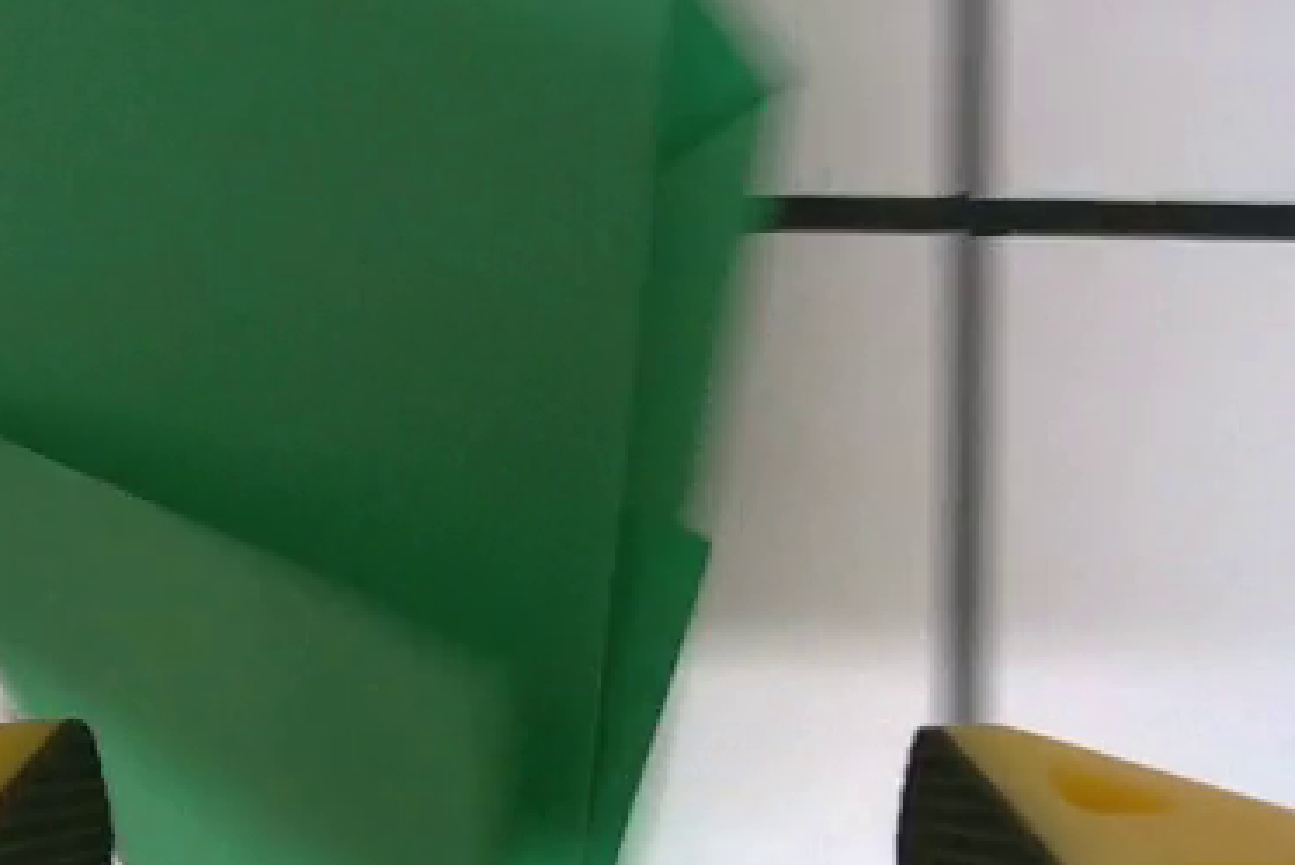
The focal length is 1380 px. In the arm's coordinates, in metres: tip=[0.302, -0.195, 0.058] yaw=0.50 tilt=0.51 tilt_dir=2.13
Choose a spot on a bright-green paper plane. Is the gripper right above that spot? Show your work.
Bright-green paper plane: pixel (276, 102)
Spot straight below the gripper: (515, 631)
Offset right in the image ≈ -0.025 m
Offset up in the image ≈ 0.056 m
Image right, in the arm's axes = (cos(yaw), sin(yaw)) = (cos(0.50), sin(0.50)) = (0.878, 0.479)
Image up, in the arm's axes = (-sin(yaw), cos(yaw)) = (-0.479, 0.878)
Move = offset right * image right + offset up * image up = -0.025 * (0.878, 0.479) + 0.056 * (-0.479, 0.878) = (-0.049, 0.037) m
Goal = tip + move = (0.302, -0.195) + (-0.049, 0.037) = (0.253, -0.158) m
Length of the move = sqrt((-0.049)^2 + 0.037^2) = 0.061 m
Lined up (within 0.02 m)? 0.061 >= 0.02, so no
